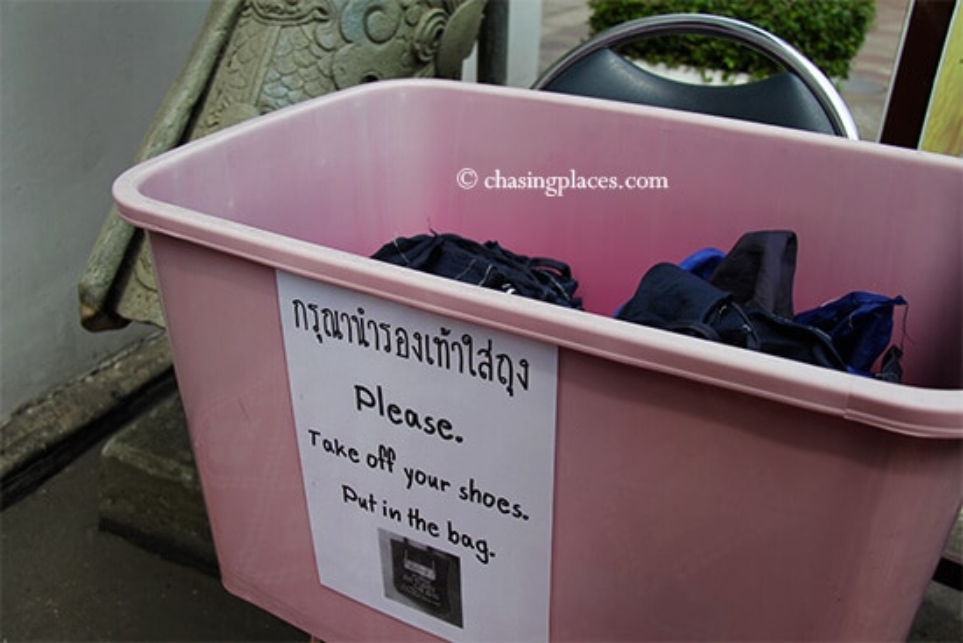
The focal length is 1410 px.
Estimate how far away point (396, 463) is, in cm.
137.5
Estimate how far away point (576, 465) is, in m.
1.289
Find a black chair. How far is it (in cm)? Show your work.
Location: (732, 102)
Edges: (564, 56), (841, 98)
Size in the image = sqrt((841 - 564)^2 + (98 - 56)^2) = 280 px
Real size: about 41.0 cm
Depth = focal length * real size / size in the image = 1410 * 41.0 / 280 = 206.5 cm
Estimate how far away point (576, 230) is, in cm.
179.9
